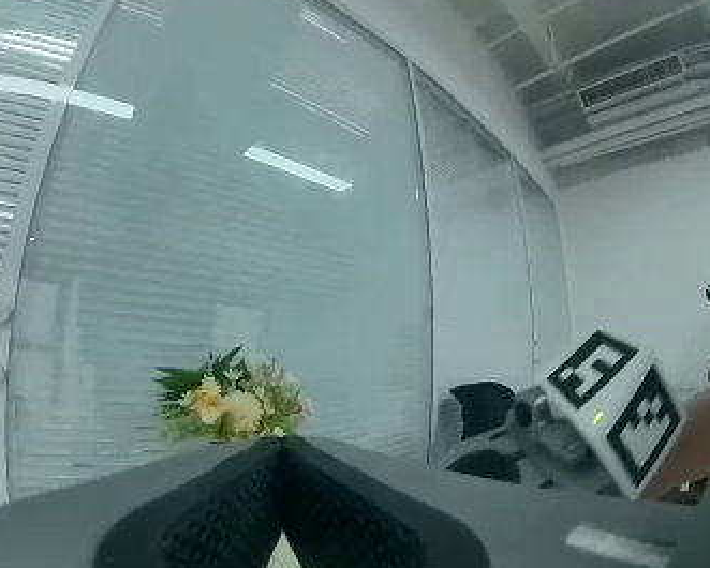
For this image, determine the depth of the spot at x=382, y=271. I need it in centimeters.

Approx. 91.4 cm.

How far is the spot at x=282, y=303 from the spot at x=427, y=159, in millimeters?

Approx. 852 mm.

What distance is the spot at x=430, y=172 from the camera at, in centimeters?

Approx. 119.1 cm.

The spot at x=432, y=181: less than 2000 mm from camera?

Yes.

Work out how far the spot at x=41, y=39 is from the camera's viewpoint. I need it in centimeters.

Approx. 35.0 cm.

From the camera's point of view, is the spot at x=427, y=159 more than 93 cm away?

Yes.

